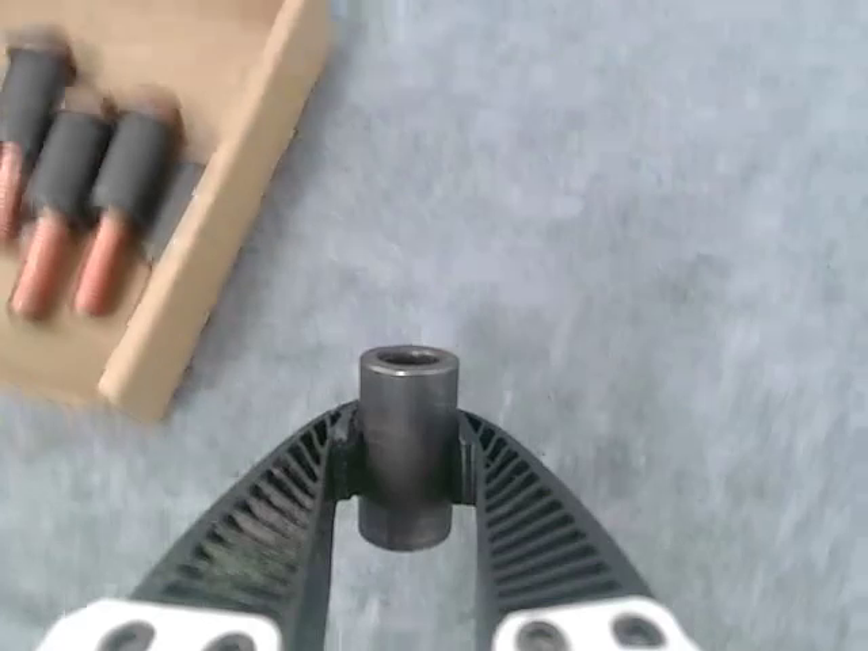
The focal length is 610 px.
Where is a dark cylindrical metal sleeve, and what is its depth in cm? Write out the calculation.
Position in the image: (408, 392)
Edge pixels: (408, 346), (408, 549)
Apparent size = 549 − 346 = 203 px
Real size ≈ 4.1 cm
Distance from the camera = focal length × real size ÷ apparent size = 610 × 4.1 ÷ 203 = 12.3 cm
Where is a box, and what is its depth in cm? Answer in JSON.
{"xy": [140, 360], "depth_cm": 15.5}
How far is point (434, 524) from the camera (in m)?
0.123
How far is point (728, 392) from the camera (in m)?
0.201
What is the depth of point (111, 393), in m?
0.148
